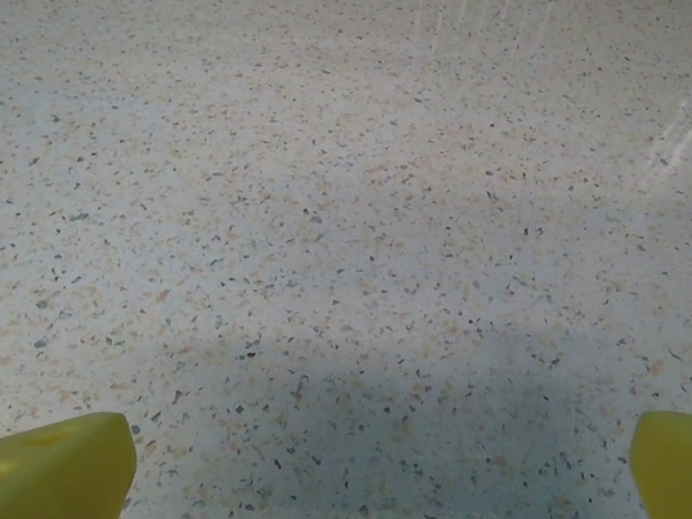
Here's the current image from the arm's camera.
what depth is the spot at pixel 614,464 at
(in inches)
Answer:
about 6.4 inches
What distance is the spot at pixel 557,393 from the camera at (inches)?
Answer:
about 7.0 inches
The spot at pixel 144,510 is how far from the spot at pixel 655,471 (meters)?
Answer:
about 0.136 meters
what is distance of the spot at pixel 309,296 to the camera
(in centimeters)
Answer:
about 20.0 centimeters
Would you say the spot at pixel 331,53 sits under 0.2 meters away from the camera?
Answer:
no
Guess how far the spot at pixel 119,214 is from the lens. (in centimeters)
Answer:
about 22.3 centimeters
